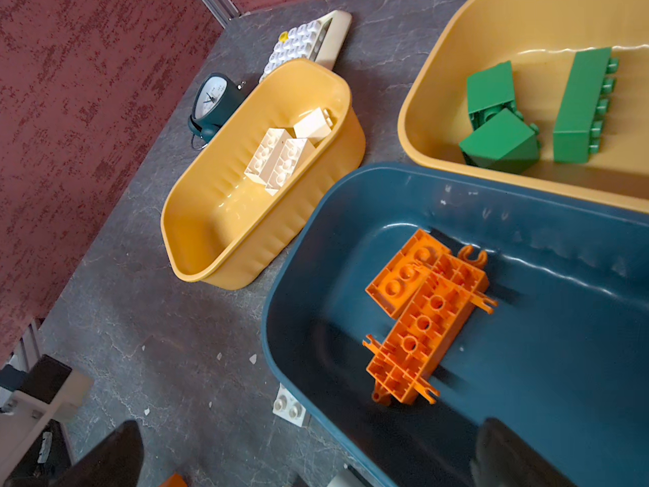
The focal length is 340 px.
Input: If the goal is to get the green brick at 584,107 farther from the photo's vertical midline, should I tap its right or left side?
Output: left
Input: Stitching this image onto the left end of a panorama, would the green brick at 584,107 sit nearer the stitch line than the far edge?
Output: yes
